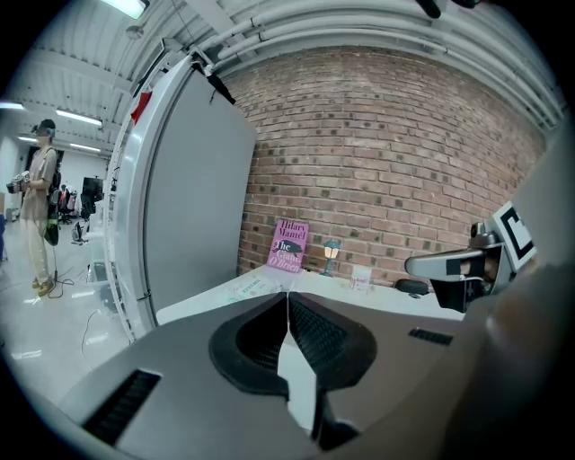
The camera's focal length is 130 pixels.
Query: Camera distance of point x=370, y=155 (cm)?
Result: 56.8
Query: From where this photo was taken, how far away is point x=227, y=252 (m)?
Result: 0.676
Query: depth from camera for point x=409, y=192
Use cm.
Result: 50.8
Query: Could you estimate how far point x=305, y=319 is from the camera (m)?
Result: 0.076
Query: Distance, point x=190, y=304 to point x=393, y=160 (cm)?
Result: 97.2
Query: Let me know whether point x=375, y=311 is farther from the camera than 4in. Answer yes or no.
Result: no
